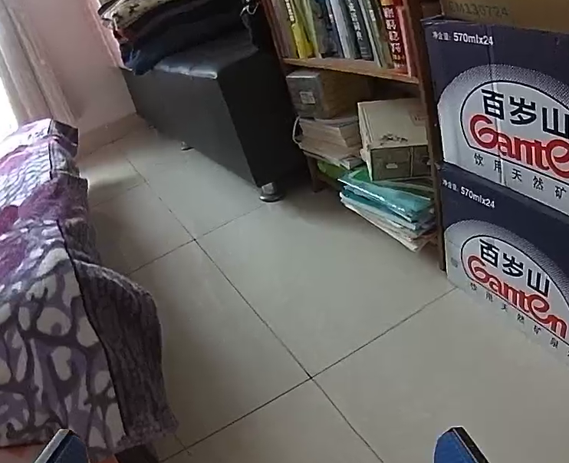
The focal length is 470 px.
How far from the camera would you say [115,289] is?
1.789 ft

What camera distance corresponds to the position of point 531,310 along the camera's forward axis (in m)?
0.65

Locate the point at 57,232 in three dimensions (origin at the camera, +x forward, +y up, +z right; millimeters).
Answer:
(616, 8, -318)

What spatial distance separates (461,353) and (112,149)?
2.00m

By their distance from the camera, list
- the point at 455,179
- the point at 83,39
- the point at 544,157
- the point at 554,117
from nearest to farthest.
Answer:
the point at 554,117
the point at 544,157
the point at 455,179
the point at 83,39

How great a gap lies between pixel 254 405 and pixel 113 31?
1489 millimetres

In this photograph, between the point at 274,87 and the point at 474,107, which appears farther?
the point at 274,87

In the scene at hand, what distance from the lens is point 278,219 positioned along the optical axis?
3.887ft

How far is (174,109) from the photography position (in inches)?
61.46

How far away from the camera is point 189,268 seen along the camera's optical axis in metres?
1.10

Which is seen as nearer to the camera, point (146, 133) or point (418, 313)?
point (418, 313)

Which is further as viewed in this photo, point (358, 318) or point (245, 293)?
point (245, 293)

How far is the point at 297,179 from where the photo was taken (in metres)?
1.29

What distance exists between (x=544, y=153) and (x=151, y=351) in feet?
1.84

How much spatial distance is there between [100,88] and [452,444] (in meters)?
2.50

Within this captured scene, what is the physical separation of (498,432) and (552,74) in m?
0.47

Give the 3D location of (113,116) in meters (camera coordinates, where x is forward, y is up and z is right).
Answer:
(2.342, 0.631, -0.884)

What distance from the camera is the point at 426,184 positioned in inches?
32.96

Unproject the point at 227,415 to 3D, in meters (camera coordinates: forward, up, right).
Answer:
(0.704, -0.288, -0.090)

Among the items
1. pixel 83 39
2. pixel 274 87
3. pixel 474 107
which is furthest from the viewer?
pixel 83 39

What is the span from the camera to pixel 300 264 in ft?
3.28

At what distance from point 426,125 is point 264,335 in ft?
1.52

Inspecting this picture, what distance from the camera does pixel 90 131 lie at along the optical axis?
90.49 inches
